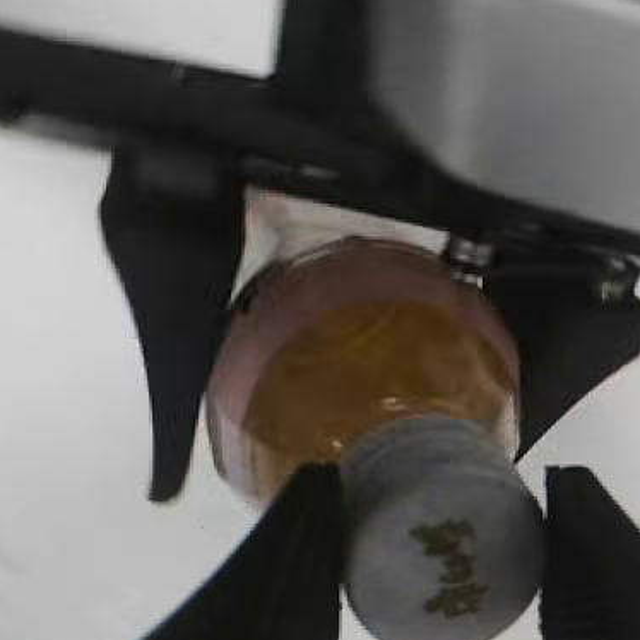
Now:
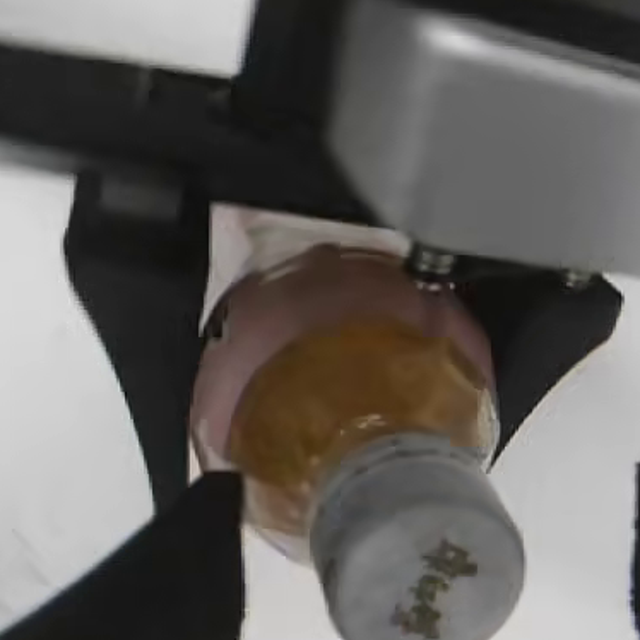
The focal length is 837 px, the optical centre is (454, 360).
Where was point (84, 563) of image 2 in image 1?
[40, 534]
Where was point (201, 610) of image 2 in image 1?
on the gripper
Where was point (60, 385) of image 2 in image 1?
[50, 344]
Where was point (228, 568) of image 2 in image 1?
on the gripper
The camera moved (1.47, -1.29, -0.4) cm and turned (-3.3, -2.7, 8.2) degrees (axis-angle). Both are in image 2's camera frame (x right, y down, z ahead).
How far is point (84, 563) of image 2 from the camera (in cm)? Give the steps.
Same point in image 1: (40, 534)
Lens distortion: small
Corrected for the turn = (40, 534) rotated by (3.3, 2.7, -8.2) degrees = (117, 534)
Shift in x = 117 − 84 = 33 px
Pixels from centre = 117 − 454 = -337 px
Depth = (focal length × move right − pixels from centre × move ahead) / shift = (837 × 1.47 − (-337) × (-0.4)) / 33 = (1230.39 − 134.8) / 33 = 1095.59 / 33 = 33.2 cm
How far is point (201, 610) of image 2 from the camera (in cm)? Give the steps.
Same point in image 1: it moves with the camera, so can't triangulate
Estimated depth ≈ 9.9 cm
